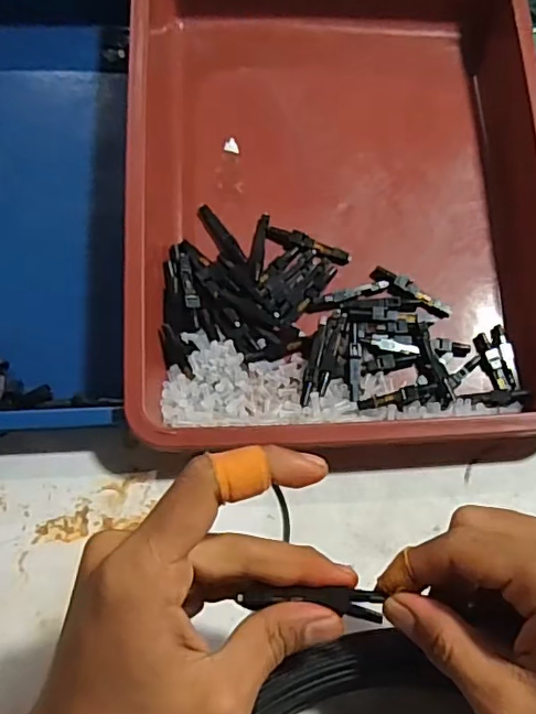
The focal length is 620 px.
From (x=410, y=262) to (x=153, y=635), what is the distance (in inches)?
12.06

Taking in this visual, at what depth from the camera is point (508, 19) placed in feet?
1.422

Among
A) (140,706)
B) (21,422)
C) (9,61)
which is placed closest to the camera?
(140,706)

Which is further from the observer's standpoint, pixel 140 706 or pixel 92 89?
pixel 92 89

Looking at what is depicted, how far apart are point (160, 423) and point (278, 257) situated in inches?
5.53

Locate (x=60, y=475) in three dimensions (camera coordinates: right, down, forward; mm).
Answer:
(-120, 70, 371)

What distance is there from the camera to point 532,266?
1.292 ft

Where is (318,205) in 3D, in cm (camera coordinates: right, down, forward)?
(3.6, -10.4, 43.9)

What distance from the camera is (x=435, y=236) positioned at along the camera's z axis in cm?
43.1

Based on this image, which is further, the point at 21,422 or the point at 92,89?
the point at 92,89

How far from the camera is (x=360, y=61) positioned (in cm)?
47.1

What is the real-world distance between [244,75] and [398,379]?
0.250 meters

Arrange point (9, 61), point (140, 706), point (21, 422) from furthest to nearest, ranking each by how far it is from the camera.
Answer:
point (9, 61)
point (21, 422)
point (140, 706)

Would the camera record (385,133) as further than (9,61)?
No

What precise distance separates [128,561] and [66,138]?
360mm

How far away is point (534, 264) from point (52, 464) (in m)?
0.324

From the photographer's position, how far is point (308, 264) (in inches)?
16.56

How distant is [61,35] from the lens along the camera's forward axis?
1.961 feet

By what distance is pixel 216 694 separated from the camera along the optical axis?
202mm

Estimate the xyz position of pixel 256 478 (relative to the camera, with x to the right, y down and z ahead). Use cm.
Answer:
(-0.4, 4.3, 21.3)

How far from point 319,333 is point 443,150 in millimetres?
171

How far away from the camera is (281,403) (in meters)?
0.387

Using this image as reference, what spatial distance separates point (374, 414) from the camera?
1.263 ft
